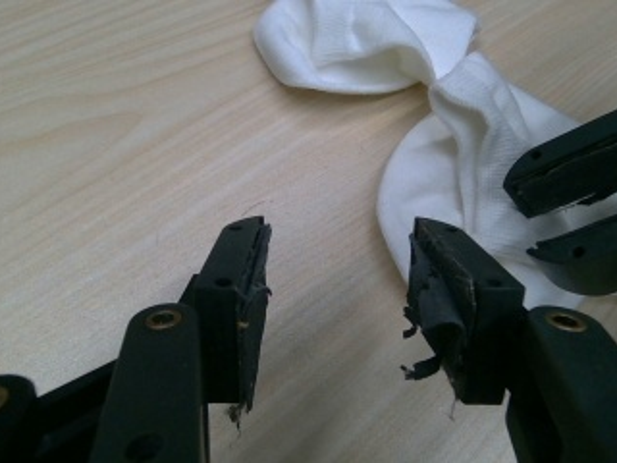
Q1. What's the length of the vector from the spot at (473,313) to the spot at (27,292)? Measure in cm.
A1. About 11.8 cm.

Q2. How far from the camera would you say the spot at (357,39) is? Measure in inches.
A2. About 6.5 in.

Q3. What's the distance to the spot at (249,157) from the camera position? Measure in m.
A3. About 0.152 m.

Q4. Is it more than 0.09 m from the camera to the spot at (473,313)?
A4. No.

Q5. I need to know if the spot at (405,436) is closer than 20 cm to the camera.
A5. Yes.

